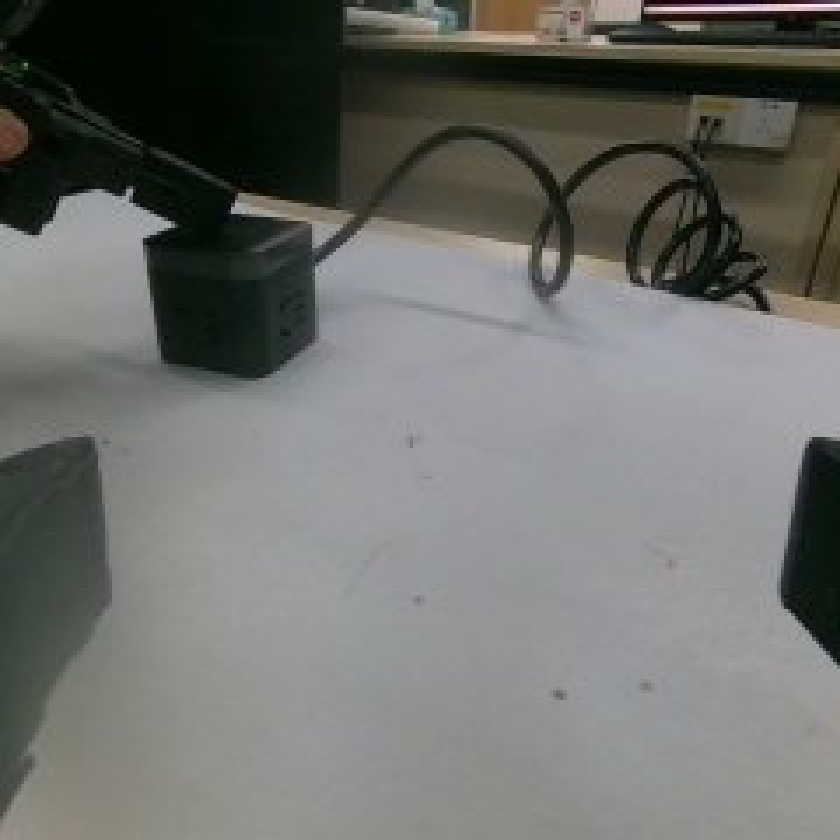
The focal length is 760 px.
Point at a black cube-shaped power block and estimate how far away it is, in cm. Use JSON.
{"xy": [232, 302], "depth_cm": 31.9}
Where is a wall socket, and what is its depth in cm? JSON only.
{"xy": [740, 117], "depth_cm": 130.4}
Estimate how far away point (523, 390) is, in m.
0.324
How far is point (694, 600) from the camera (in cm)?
21.3
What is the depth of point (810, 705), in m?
0.181
